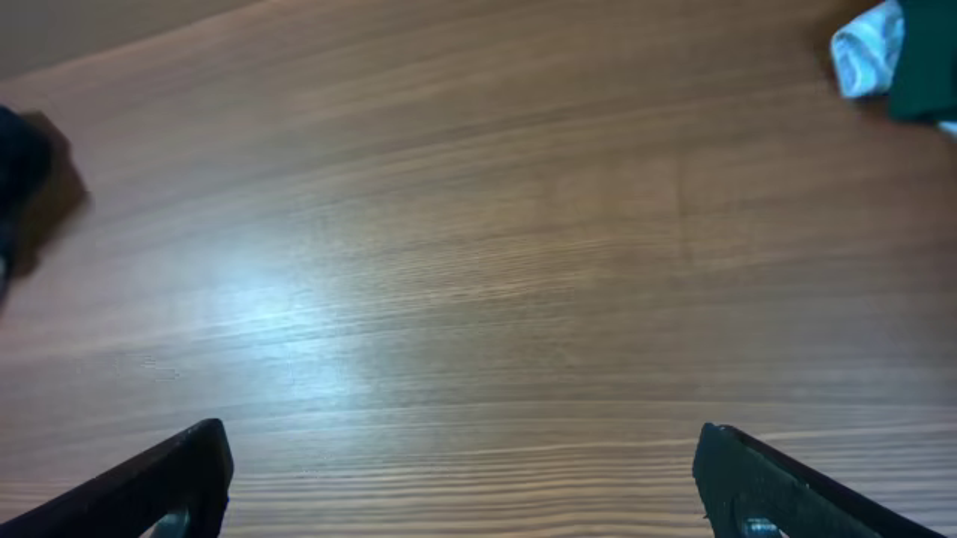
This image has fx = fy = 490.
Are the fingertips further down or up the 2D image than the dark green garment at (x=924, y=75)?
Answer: Down.
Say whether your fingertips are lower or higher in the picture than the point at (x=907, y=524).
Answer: Higher.
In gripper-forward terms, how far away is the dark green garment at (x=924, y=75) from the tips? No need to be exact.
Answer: 29 centimetres.
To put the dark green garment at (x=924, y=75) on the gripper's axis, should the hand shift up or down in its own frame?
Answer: Up.
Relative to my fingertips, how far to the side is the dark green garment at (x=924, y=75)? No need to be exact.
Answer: 31 centimetres right.
